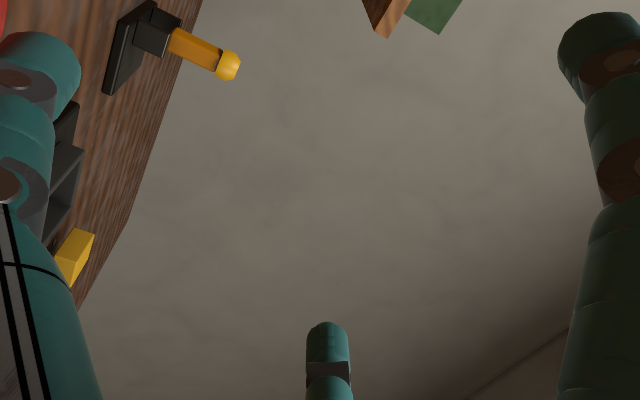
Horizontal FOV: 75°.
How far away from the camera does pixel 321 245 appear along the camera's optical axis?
2127 millimetres

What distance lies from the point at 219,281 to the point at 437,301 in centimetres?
123.6

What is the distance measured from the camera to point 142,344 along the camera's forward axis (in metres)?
2.62

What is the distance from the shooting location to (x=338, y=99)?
1.65 m

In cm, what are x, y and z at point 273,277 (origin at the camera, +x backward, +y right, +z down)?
(-226.7, -25.2, 42.0)

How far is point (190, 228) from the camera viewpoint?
2048mm

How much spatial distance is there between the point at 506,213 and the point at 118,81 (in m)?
1.94

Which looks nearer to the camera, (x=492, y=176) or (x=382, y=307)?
(x=492, y=176)

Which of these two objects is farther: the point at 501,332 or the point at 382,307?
the point at 501,332

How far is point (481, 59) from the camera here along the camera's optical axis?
5.122ft

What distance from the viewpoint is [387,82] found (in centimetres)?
161.1

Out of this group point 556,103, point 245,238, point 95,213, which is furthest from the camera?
point 245,238

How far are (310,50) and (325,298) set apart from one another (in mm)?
1393

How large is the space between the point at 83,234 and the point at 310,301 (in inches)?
78.25

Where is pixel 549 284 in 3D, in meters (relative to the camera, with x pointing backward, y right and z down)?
(-2.326, 1.275, 0.470)

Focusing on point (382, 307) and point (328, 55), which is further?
point (382, 307)

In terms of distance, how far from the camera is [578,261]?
2218 mm

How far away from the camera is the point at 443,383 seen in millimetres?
2946

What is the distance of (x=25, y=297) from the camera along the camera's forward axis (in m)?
0.06

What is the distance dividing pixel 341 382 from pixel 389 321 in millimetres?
2483

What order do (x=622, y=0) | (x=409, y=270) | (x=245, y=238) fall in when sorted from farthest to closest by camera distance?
1. (x=409, y=270)
2. (x=245, y=238)
3. (x=622, y=0)

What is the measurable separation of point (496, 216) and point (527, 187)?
19.8 cm

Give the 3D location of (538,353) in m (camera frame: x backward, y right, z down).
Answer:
(-2.681, 1.399, 0.983)
